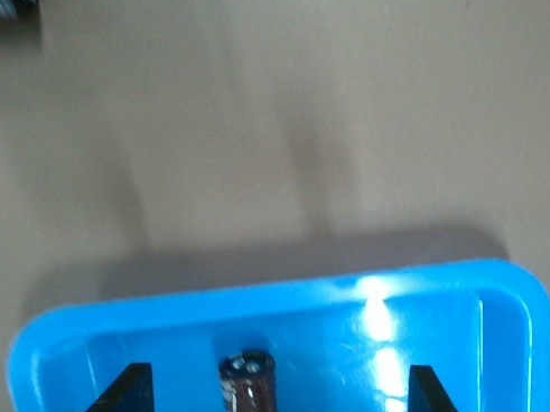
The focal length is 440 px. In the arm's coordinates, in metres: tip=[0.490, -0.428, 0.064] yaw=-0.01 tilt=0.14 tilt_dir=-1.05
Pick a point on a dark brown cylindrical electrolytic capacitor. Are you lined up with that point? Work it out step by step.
Dark brown cylindrical electrolytic capacitor: pixel (245, 373)
Going straight down, the gripper lands at: (279, 312)
Error right in the picture ≈ -0.018 m
Error up in the picture ≈ -0.023 m
Picture right, in the arm's axes = (cos(yaw), sin(yaw)) = (cos(-0.01), sin(-0.01)) = (1.000, -0.010)
Picture up, in the arm's axes = (-sin(yaw), cos(yaw)) = (0.010, 1.000)
Move = error right × picture right + error up × picture up = -0.018 × (1.000, -0.010) + (-0.023) × (0.010, 1.000) = (-0.018, -0.023) m
Target = tip + move = (0.490, -0.428) + (-0.018, -0.023) = (0.472, -0.451) m
Length of the move = √((-0.018)² + (-0.023)²) = 0.029 m
Lined up (within 0.02 m)? 0.029 ≥ 0.02, so no
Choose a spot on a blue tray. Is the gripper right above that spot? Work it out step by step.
Blue tray: pixel (345, 337)
Going straight down, the gripper lands at: (279, 312)
Error right in the picture ≈ 0.036 m
Error up in the picture ≈ -0.017 m
Picture right, in the arm's axes = (cos(yaw), sin(yaw)) = (cos(-0.01), sin(-0.01)) = (1.000, -0.010)
Picture up, in the arm's axes = (-sin(yaw), cos(yaw)) = (0.010, 1.000)
Move = error right × picture right + error up × picture up = 0.036 × (1.000, -0.010) + (-0.017) × (0.010, 1.000) = (0.036, -0.017) m
Target = tip + move = (0.490, -0.428) + (0.036, -0.017) = (0.526, -0.445) m
Length of the move = √(0.036² + (-0.017)²) = 0.040 m
Lined up (within 0.02 m)? 0.040 ≥ 0.02, so no
